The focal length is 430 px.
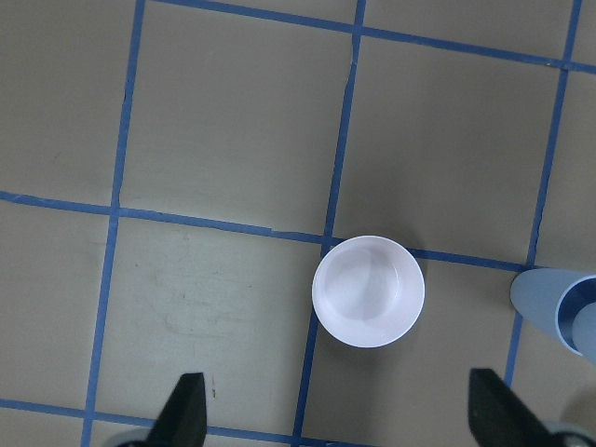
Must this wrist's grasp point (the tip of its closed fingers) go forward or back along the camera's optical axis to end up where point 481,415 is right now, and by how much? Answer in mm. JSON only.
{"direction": "back", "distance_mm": 25}

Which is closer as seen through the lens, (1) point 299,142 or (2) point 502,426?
(2) point 502,426

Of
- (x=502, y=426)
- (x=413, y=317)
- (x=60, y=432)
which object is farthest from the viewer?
(x=60, y=432)

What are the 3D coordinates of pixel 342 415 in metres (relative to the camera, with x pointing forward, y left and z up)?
(0.507, -0.049, -0.224)

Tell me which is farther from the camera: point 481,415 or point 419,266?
point 419,266

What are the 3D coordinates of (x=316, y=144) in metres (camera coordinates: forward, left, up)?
(0.485, -0.018, 0.090)

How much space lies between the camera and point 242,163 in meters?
0.483

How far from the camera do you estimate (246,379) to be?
49.9 cm

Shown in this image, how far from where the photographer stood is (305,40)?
47.7cm

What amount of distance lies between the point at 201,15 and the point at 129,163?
18.0 centimetres

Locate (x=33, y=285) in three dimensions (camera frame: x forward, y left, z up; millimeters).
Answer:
(481, 298, -67)

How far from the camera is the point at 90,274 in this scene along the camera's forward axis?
0.483 meters

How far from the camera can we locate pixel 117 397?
1.621 ft

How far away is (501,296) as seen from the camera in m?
0.506

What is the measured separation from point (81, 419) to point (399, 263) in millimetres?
403

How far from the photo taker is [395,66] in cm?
48.3

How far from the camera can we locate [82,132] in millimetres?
473

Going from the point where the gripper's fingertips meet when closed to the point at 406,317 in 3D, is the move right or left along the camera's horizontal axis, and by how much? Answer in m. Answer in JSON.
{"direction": "right", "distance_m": 0.102}

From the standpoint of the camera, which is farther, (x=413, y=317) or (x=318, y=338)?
(x=318, y=338)

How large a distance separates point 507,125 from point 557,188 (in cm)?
9.5

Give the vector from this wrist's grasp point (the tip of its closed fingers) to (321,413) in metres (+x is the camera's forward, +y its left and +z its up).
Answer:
(0.345, -0.012, -0.163)

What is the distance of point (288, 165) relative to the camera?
1.592 feet

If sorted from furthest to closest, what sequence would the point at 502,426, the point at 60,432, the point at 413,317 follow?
the point at 60,432, the point at 413,317, the point at 502,426

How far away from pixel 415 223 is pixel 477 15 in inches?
9.56

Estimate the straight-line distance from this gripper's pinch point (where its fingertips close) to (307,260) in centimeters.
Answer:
33.3

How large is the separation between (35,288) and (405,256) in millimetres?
410

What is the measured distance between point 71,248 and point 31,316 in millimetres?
90
